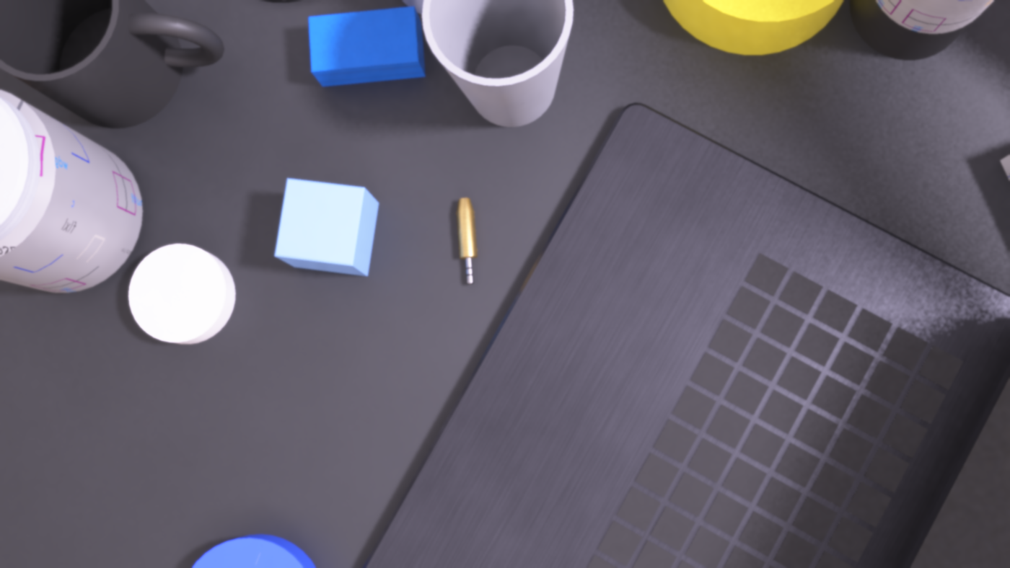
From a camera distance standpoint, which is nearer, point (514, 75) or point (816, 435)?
point (816, 435)

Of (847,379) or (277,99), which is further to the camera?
(277,99)

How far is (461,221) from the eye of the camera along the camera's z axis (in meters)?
0.563

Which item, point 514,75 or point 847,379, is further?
point 514,75

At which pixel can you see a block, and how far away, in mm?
[327, 227], 536 mm

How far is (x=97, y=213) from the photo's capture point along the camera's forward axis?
52.8 cm

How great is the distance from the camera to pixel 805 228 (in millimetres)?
548

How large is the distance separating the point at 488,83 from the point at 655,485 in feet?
0.697

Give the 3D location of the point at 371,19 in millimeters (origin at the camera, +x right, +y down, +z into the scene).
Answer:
(-69, -137, 563)

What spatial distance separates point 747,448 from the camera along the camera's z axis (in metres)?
0.535

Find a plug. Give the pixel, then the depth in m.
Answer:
(467, 236), 0.562 m

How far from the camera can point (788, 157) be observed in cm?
56.5

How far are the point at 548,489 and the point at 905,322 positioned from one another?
0.640ft

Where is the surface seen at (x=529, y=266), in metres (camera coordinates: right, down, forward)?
(0.013, -0.009, 0.567)

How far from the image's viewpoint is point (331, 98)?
58.6cm

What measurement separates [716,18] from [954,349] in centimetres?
20.1

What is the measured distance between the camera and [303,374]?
1.863 feet

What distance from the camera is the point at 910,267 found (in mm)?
541

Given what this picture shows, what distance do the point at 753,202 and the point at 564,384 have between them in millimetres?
133
